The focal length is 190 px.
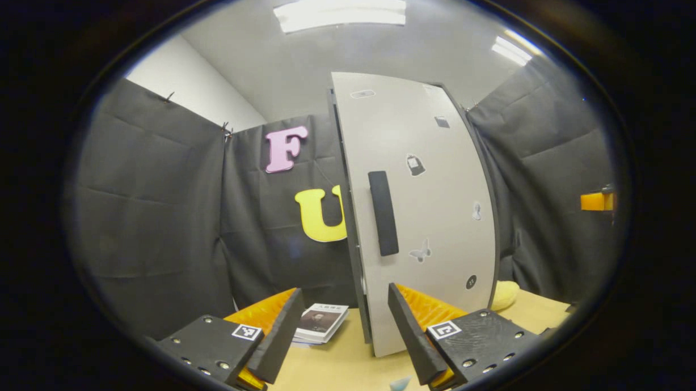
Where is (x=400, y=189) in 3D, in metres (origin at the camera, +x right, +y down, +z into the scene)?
(0.115, -0.015, 0.385)

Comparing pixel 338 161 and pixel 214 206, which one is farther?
pixel 214 206

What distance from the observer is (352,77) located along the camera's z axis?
0.48 m

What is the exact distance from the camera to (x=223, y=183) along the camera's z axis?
101.7 centimetres

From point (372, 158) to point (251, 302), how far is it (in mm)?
1184

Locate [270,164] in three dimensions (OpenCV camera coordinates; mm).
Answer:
(-500, -234, 1076)

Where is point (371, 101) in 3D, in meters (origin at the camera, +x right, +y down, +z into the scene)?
(0.067, -0.302, 0.444)

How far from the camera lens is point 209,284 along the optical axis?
2.121ft

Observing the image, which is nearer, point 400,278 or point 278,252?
point 400,278

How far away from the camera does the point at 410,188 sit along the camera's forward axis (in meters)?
0.38

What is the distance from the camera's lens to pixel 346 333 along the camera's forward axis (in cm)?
55.9

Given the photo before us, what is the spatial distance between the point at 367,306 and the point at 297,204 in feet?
2.48

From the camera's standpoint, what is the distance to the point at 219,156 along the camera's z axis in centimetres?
104.8

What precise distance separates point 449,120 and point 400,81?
0.719 ft

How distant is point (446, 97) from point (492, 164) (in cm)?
89.1

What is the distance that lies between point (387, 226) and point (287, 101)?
9.184ft

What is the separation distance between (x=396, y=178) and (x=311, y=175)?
734 mm

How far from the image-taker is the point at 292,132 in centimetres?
113.5

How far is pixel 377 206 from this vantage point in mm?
371

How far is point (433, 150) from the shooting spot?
15.59 inches

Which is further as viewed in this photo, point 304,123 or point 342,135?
point 304,123

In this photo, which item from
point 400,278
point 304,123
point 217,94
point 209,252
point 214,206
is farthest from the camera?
point 217,94

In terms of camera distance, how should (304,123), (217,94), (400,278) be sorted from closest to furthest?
(400,278) → (304,123) → (217,94)
